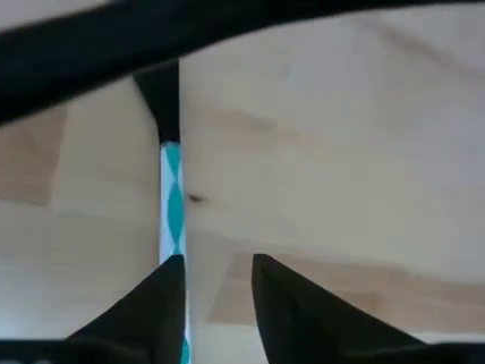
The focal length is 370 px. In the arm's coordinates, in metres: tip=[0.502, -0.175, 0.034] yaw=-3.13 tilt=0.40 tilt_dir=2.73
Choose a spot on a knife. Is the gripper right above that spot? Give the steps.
Knife: pixel (169, 210)
Spot straight below the gripper: (189, 224)
Gap right in the picture ~ -0.007 m
Gap up in the picture ~ 0.007 m
Picture right, in the arm's axes = (cos(yaw), sin(yaw)) = (cos(-3.13), sin(-3.13)) = (-1.000, -0.012)
Picture up, in the arm's axes = (-sin(yaw), cos(yaw)) = (0.012, -1.000)
Move = gap right * picture right + gap up * picture up = -0.007 * (-1.000, -0.012) + 0.007 * (0.012, -1.000) = (0.007, -0.007) m
New position = tip + move = (0.502, -0.175) + (0.007, -0.007) = (0.509, -0.182) m
Length of the move = sqrt(0.007**2 + (-0.007)**2) = 0.010 m
Lined up (within 0.02 m)? 0.010 < 0.02, so yes
